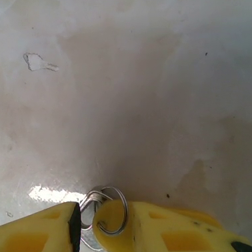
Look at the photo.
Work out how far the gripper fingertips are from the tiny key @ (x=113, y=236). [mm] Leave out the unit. 13
